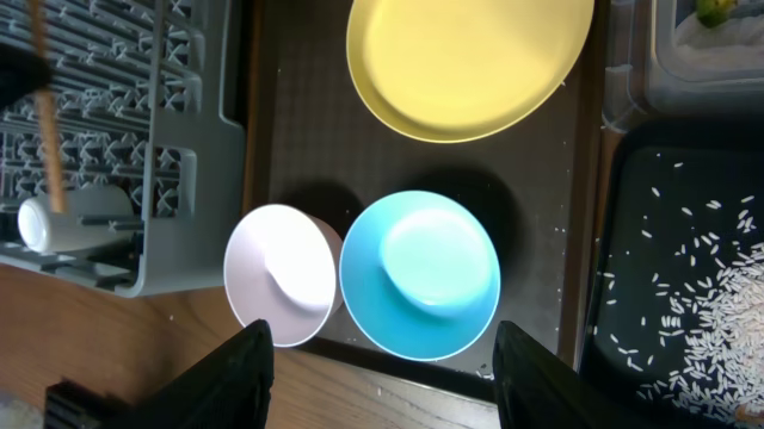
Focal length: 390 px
with the light blue bowl at (x=420, y=275) as reference, is the yellow plate at (x=460, y=63) up or down in the image -> Up
Judging by the picture, is the gripper right of the light blue bowl at (x=420, y=275) or left of it? -> Left
what side of the gripper is the yellow plate at (x=460, y=63) on, horizontally speaking, in this image? -> Right
